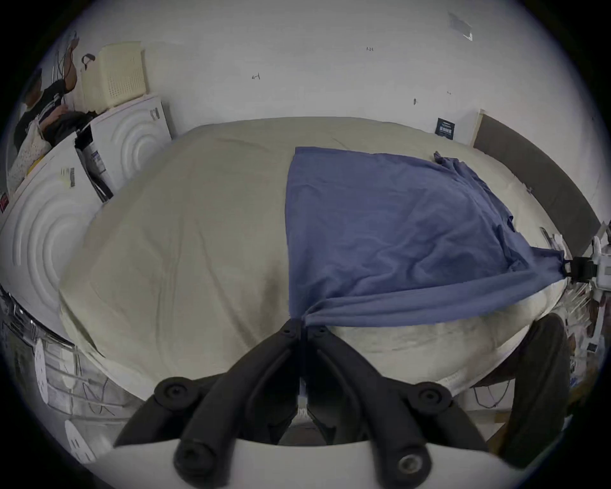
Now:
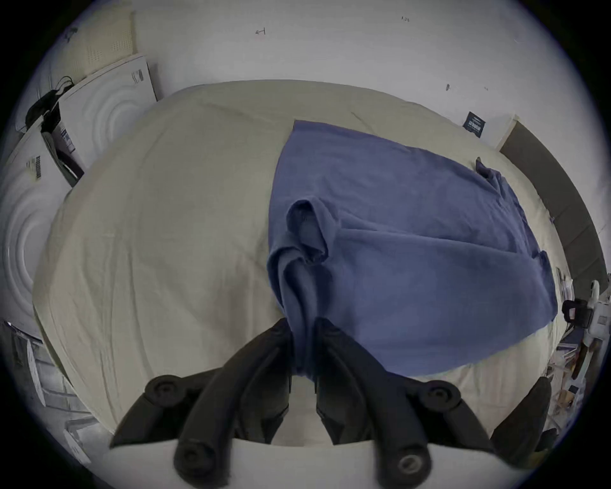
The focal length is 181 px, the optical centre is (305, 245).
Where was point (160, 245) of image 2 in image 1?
[222, 211]
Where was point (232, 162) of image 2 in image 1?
[261, 171]
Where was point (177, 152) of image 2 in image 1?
[217, 168]
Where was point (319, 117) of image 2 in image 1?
[311, 143]
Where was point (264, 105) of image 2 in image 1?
[272, 138]
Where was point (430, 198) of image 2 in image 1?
[388, 178]
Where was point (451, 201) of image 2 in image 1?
[405, 178]
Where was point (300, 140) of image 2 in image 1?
[301, 157]
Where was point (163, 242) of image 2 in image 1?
[224, 210]
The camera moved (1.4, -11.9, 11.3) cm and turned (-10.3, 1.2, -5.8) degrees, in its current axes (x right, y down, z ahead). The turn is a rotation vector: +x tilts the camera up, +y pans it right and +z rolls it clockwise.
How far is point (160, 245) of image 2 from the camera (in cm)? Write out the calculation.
Match in image 1: (222, 211)
Lens distortion: too large to triangulate
Depth by eye ≈ 14.8 cm
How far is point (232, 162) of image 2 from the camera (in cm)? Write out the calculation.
Match in image 1: (261, 171)
Lens distortion: too large to triangulate
Depth by eye ≈ 21.1 cm
